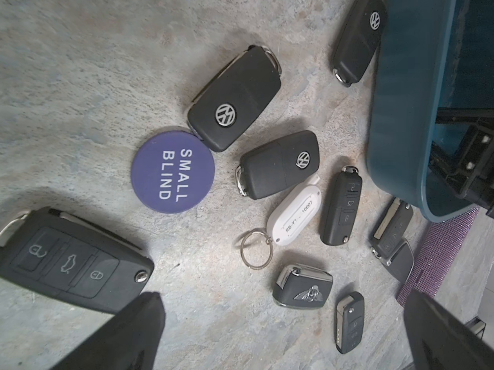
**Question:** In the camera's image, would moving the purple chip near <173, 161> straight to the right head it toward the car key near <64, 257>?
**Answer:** no

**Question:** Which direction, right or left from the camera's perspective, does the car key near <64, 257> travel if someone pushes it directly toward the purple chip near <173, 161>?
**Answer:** right

